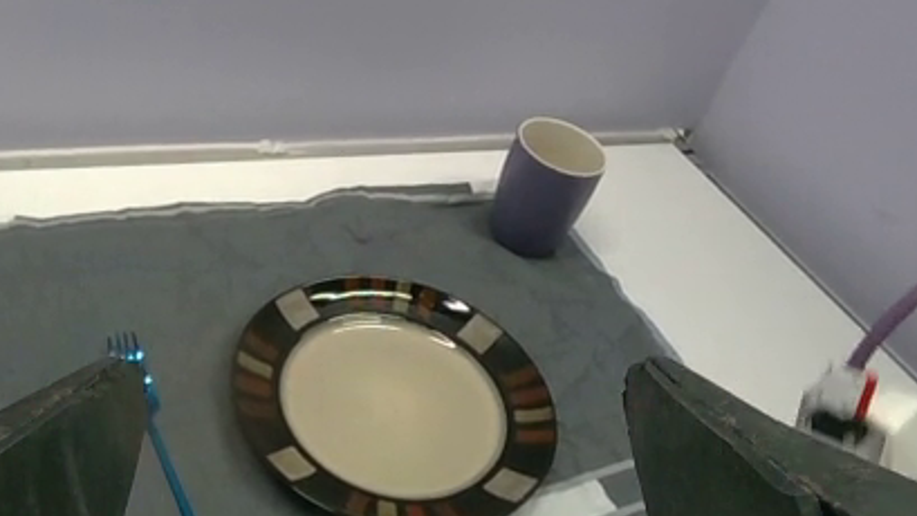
The real width of the mug is roughly 7.6cm.
A string stretched from the mug seen at (554, 164) to the plate seen at (391, 402) would measure 28.7cm.
Judging from the image, the mug is about 12.2cm long.
The range from the camera to the plate is 59.5cm.
Measured from the camera, the mug is 76.9cm away.
